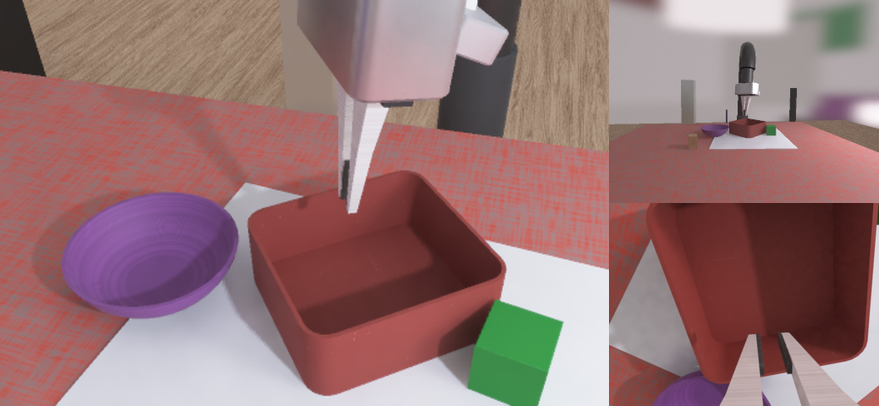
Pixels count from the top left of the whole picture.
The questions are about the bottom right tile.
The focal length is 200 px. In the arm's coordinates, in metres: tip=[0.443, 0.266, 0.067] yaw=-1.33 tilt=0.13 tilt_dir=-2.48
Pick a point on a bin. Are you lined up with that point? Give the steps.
Bin: at (768, 278)
Going straight down, the gripper lands at: (754, 287)
Gap right in the picture ≈ 0.014 m
Gap up in the picture ≈ 0.009 m
Picture right, in the arm's axes = (cos(yaw), sin(yaw)) = (cos(-1.33), sin(-1.33)) = (0.238, -0.971)
Picture up, in the arm's axes = (-sin(yaw), cos(yaw)) = (0.971, 0.238)
Move = gap right × picture right + gap up × picture up = 0.014 × (0.238, -0.971) + 0.009 × (0.971, 0.238) = (0.012, -0.011) m
New position = tip + move = (0.443, 0.266) + (0.012, -0.011) = (0.455, 0.255) m
Distance to move = √(0.012² + (-0.011)²) = 0.016 m
Lined up (within 0.02 m)? 0.016 < 0.02, so yes
